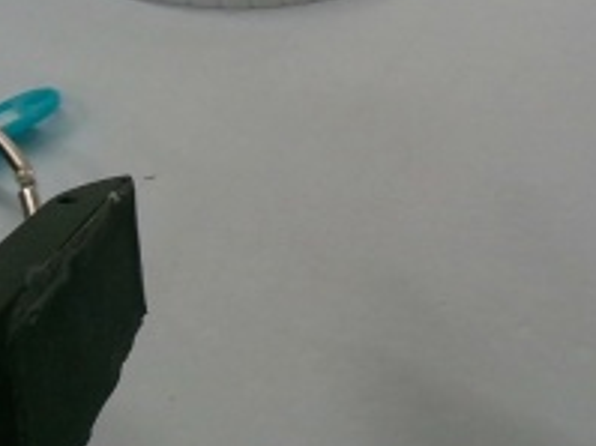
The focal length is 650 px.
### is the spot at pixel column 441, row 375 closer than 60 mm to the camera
nope

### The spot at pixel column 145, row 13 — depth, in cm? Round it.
21

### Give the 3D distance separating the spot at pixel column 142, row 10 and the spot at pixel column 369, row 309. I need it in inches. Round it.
5

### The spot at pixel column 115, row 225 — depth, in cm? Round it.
9

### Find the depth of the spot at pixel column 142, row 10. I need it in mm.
210

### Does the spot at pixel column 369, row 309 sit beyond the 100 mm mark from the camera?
yep

